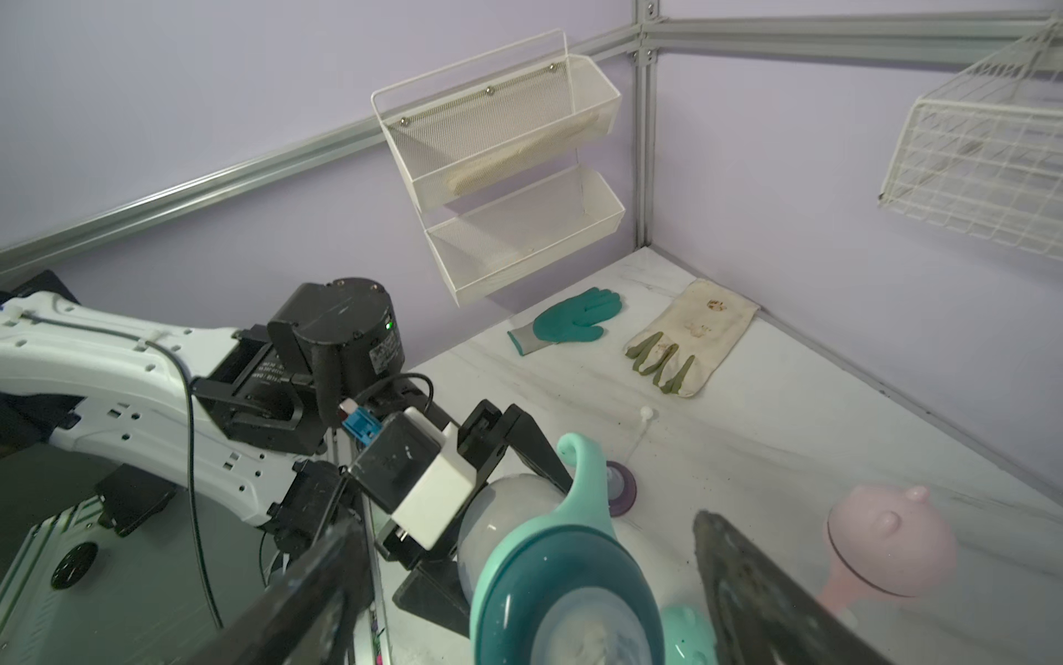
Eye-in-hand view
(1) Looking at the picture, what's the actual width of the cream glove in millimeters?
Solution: 129 mm
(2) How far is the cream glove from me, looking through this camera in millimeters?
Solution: 636 mm
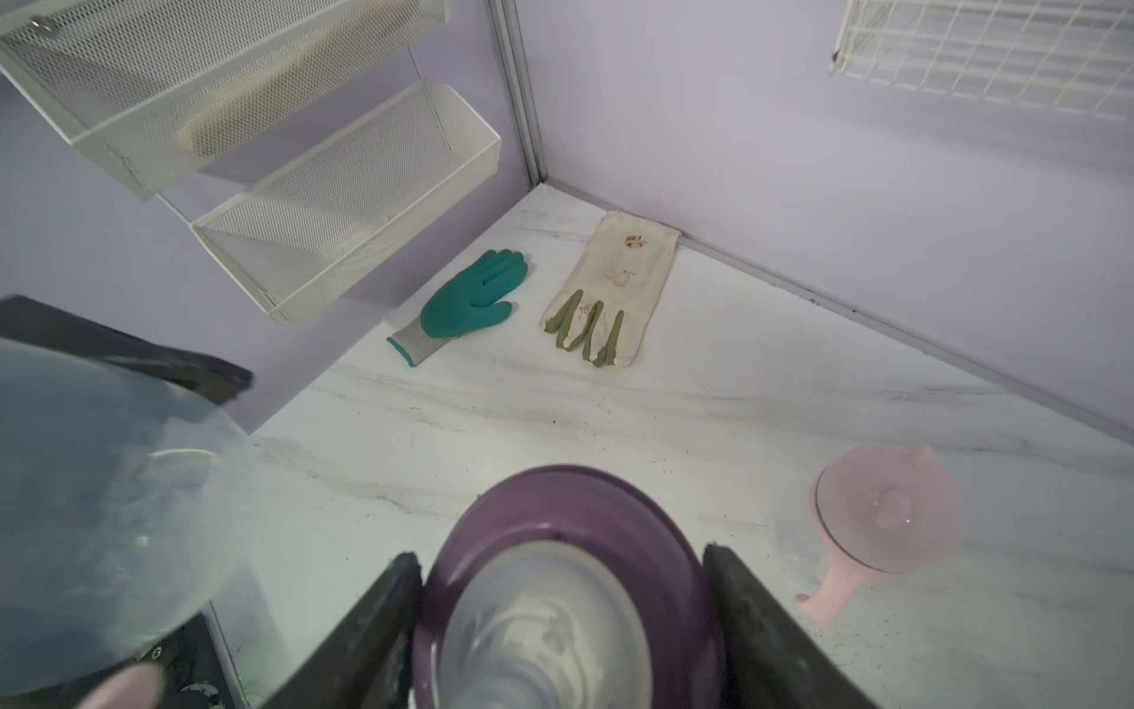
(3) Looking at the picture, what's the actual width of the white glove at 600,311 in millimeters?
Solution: 133 mm
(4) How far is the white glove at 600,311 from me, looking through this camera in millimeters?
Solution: 548 mm
